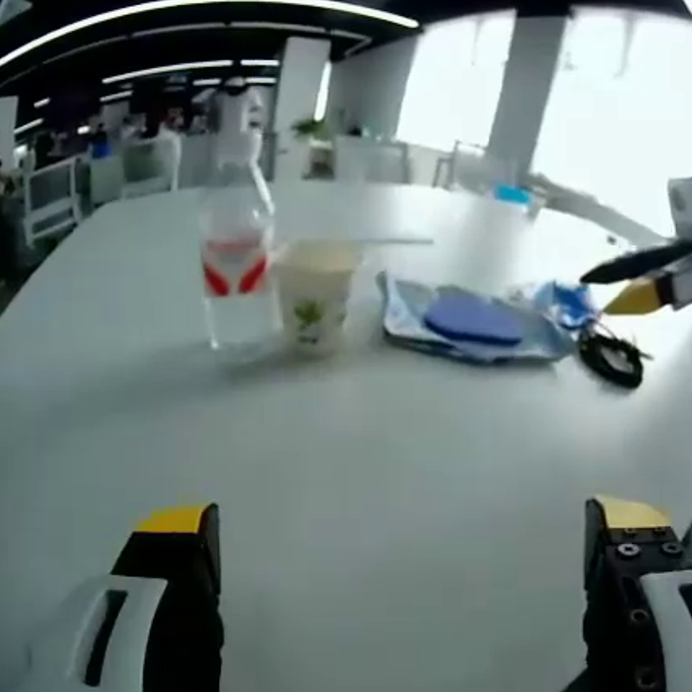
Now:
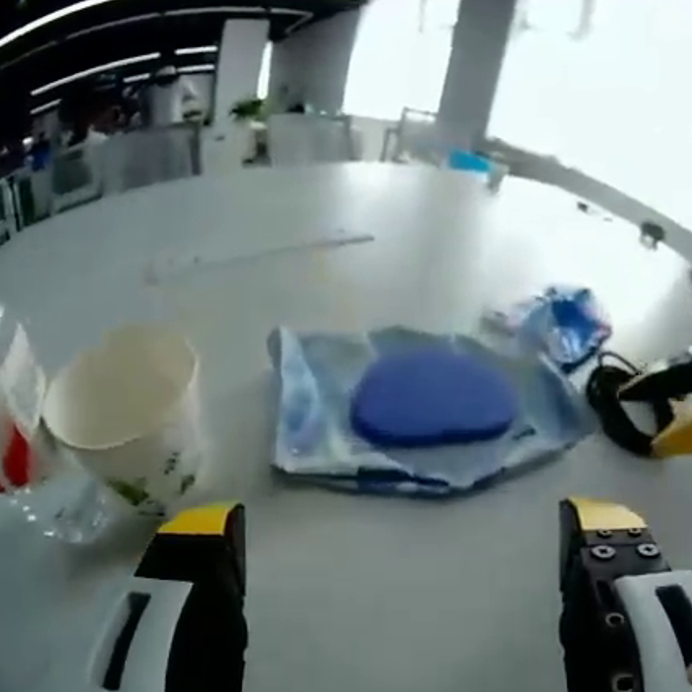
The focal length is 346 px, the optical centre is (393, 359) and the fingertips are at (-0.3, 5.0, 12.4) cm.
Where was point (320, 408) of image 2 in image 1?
[407, 313]
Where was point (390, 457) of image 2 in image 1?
[447, 340]
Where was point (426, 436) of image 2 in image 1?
[468, 334]
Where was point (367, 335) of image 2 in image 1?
[435, 287]
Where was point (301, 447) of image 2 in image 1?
[398, 325]
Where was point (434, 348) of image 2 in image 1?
[475, 299]
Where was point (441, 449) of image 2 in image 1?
[477, 343]
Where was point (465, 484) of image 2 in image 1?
[489, 359]
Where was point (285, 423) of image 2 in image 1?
[390, 312]
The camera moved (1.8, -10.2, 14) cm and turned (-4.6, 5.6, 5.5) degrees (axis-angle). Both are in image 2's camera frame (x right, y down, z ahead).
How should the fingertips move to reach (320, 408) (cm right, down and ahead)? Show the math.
In image 1: (407, 313)
Lens distortion: small
Without the rotation = (407, 313) rotated by (4.6, -5.6, -5.5) degrees = (367, 285)
Parallax in y = 285 − 408 = -123 px
Pixels from centre = 285 − 359 = -74 px
Depth = (focal length × move down − pixels from centre × move ahead) ÷ parallax = (346 × (-10.2) − (-74) × 14) ÷ (-123) = (-3529.2 − (-1036)) ÷ (-123) = -2493.2 ÷ (-123) = 20.3 cm
Right of the camera = (x − centre x) × depth ÷ focal length = (320 − 393) × 20.3 ÷ 346 = -4.3 cm
Down from the camera = (y − centre y) × depth ÷ focal length = (408 − 359) × 20.3 ÷ 346 = 2.9 cm
Offset = (right, down, depth) − fingertips = (-4.3, 2.9, 20.3) − (-0.3, 5.0, 12.4) = (-4.0, -2.1, 7.9) cm
If I closed now, would that point be between the fingertips? no
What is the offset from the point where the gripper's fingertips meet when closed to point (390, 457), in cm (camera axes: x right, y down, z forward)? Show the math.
In image 1: (447, 340)
Lens distortion: small
Without the rotation = (447, 340) rotated by (4.6, -5.6, -5.5) degrees = (410, 309)
Parallax in y = 309 − 457 = -148 px
Pixels from centre = 309 − 359 = -50 px
Depth = (focal length × move down − pixels from centre × move ahead) ÷ parallax = (346 × (-10.2) − (-50) × 14) ÷ (-148) = (-3529.2 − (-700)) ÷ (-148) = -2829.2 ÷ (-148) = 19.1 cm
Right of the camera = (x − centre x) × depth ÷ focal length = (390 − 393) × 19.1 ÷ 346 = -0.2 cm
Down from the camera = (y − centre y) × depth ÷ focal length = (457 − 359) × 19.1 ÷ 346 = 5.4 cm
Offset = (right, down, depth) − fingertips = (-0.2, 5.4, 19.1) − (-0.3, 5.0, 12.4) = (0.1, 0.4, 6.7) cm
If I closed now, would that point be between the fingertips? no
